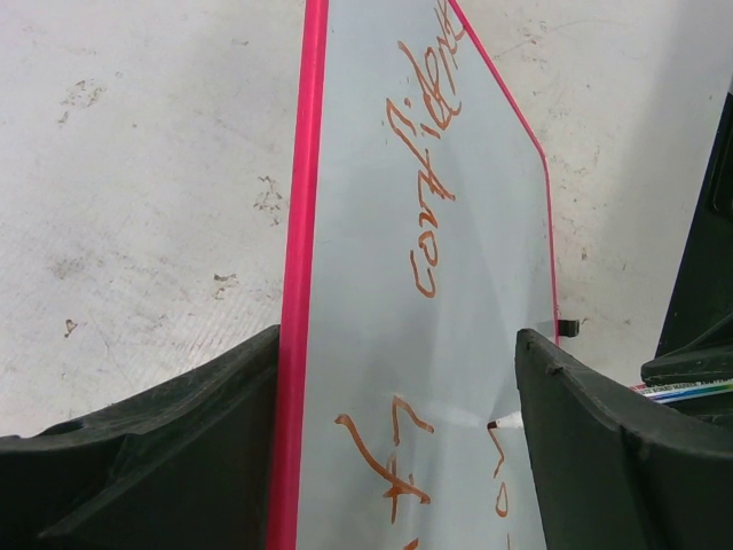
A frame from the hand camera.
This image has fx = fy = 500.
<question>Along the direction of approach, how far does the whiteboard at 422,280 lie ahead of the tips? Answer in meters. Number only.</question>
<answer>0.039</answer>
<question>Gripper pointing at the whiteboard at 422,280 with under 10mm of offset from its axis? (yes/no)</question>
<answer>No</answer>
